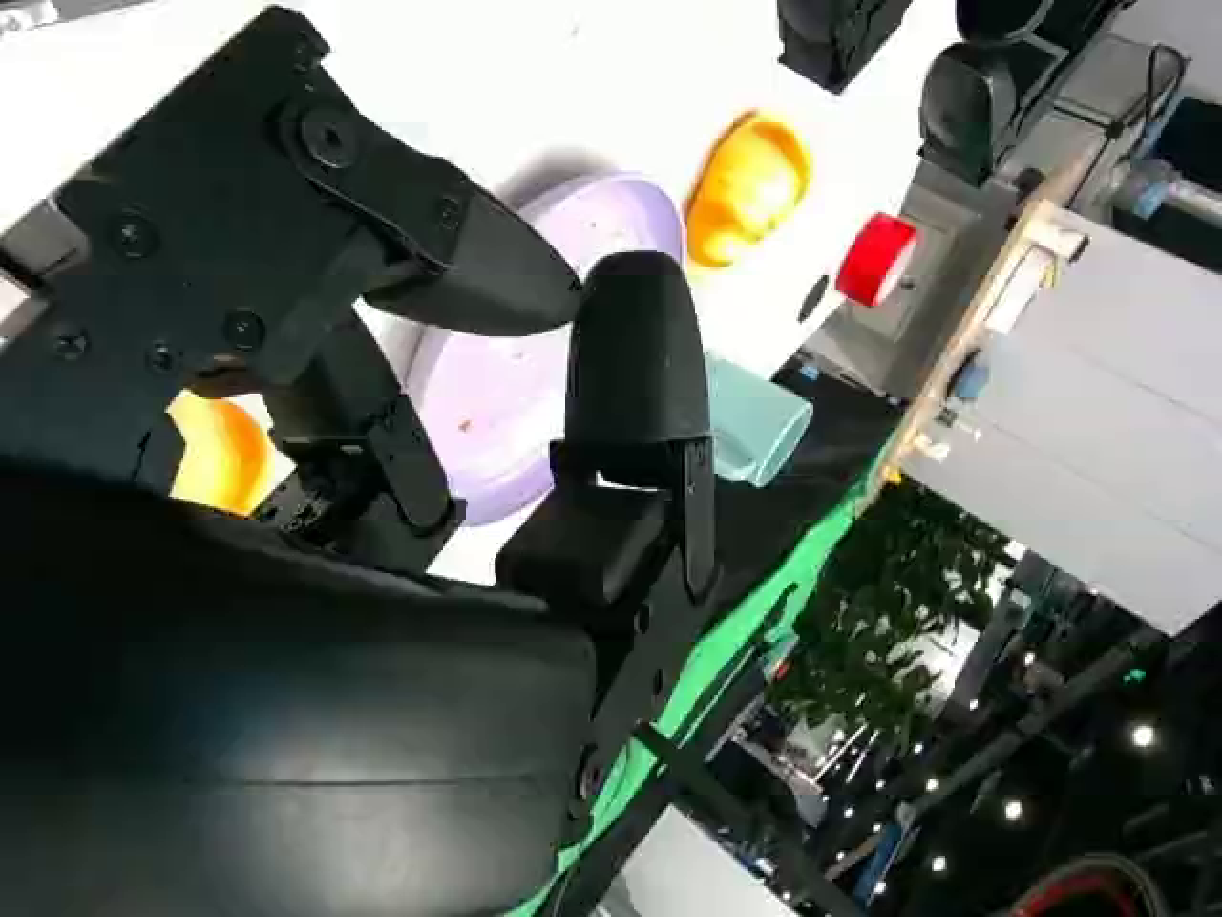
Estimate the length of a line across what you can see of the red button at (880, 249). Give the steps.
Actual size: about 9.6 cm
Endpoints: (855, 302), (897, 216)
Size in the image = sqrt((897 - 855)^2 + (302 - 216)^2) = 96 px
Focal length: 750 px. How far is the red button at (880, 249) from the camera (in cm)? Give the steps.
Depth = focal length * actual size / size in the image = 750 * 9.6 / 96 = 75.0 cm
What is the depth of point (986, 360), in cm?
220.8
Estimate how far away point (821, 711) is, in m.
3.870
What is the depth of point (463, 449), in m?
0.364
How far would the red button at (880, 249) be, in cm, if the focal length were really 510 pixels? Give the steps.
Depth = focal length * actual size / size in the image = 510 * 9.6 / 96 = 51.0 cm
